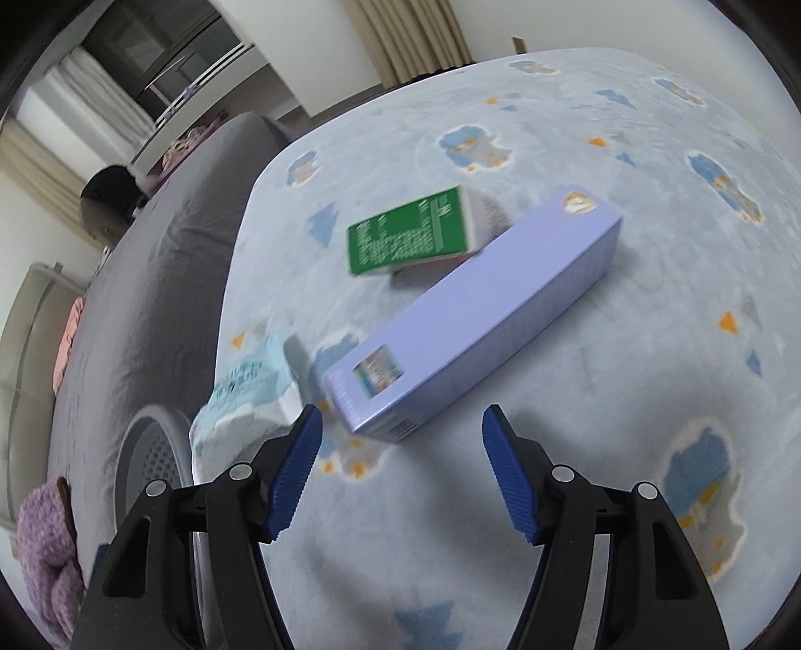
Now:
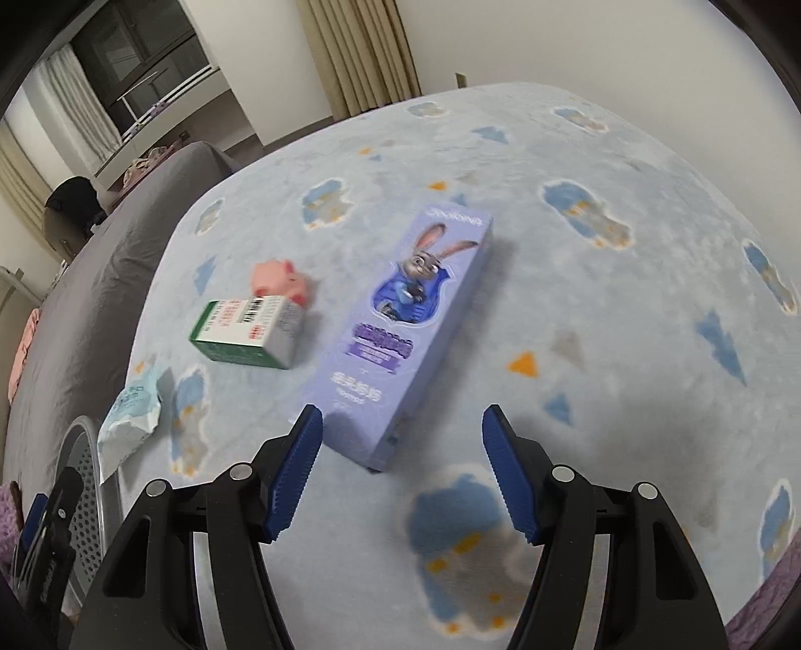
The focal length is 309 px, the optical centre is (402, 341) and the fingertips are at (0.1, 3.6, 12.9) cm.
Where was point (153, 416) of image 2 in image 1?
[289, 401]
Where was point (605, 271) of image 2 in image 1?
[755, 243]
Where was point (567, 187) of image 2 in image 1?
[704, 159]
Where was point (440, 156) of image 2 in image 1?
[579, 113]
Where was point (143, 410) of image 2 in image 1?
[270, 395]
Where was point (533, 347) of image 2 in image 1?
[730, 307]
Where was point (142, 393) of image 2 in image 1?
[262, 371]
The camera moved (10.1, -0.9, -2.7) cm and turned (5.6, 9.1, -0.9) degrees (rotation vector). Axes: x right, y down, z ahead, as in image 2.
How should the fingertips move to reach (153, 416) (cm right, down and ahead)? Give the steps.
Match in image 1: (289, 401)
Lens distortion: too large to triangulate
Estimated depth ≈ 17.0 cm
Right of the camera ≈ -18.6 cm
Down from the camera ≈ 5.7 cm
From the fingertips = (right, down, depth) − fingertips = (-18.6, 5.7, 17.0) − (0.1, 3.6, 12.9) = (-18.7, 2.1, 4.1) cm
If I closed now, would that point be between the fingertips? no
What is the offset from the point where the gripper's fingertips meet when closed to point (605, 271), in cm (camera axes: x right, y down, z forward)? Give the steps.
Match in image 1: (755, 243)
Lens distortion: too large to triangulate
Estimated depth ≈ 16.4 cm
Right of the camera ≈ 13.1 cm
Down from the camera ≈ -4.5 cm
From the fingertips = (right, down, depth) − fingertips = (13.1, -4.5, 16.4) − (0.1, 3.6, 12.9) = (13.0, -8.1, 3.5) cm
If I closed now, would that point be between the fingertips? no
